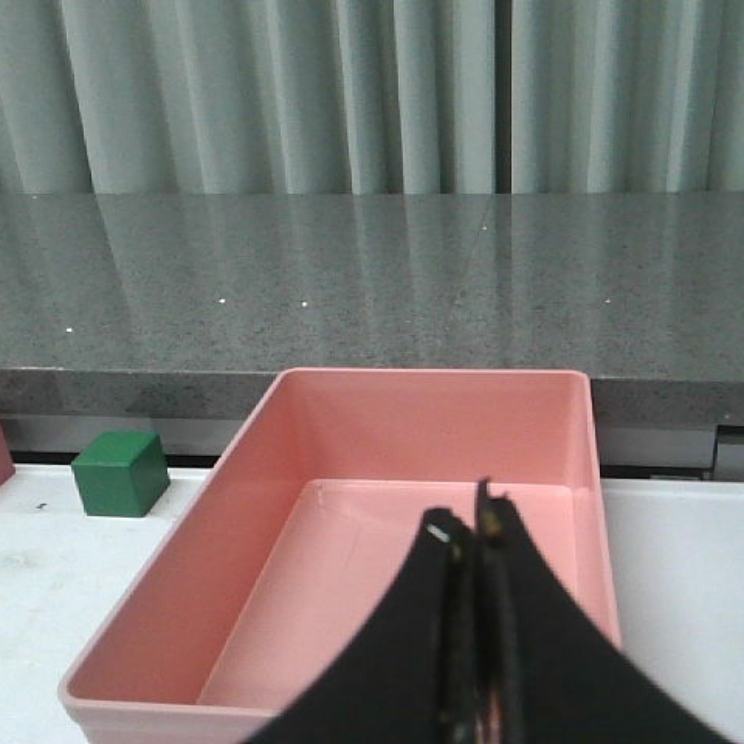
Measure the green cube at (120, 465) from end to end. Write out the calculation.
Real size ≈ 6.6 cm
Opposite edges: (120, 431), (120, 515)
Size in pixels = 515 − 431 = 84 px
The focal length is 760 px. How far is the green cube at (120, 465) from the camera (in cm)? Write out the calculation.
Depth = focal length × real size ÷ size in pixels = 760 × 6.6 ÷ 84 = 59.7 cm
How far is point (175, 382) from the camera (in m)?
0.63
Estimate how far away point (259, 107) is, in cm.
121.3
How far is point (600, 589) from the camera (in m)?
0.39
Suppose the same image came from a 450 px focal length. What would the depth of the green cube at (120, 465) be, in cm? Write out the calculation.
Depth = focal length × real size ÷ size in pixels = 450 × 6.6 ÷ 84 = 35.4 cm
